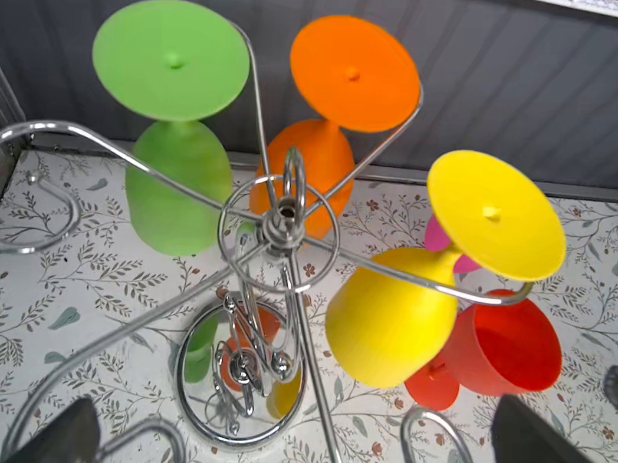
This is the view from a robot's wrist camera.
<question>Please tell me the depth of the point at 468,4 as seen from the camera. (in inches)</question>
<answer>17.0 inches</answer>
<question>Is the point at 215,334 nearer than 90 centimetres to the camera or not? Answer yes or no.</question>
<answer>yes</answer>
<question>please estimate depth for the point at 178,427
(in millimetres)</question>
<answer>426 millimetres</answer>
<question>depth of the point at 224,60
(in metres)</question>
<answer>0.205 metres</answer>
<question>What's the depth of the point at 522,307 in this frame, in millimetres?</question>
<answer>399 millimetres</answer>
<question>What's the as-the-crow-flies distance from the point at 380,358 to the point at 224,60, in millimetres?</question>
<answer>203 millimetres</answer>
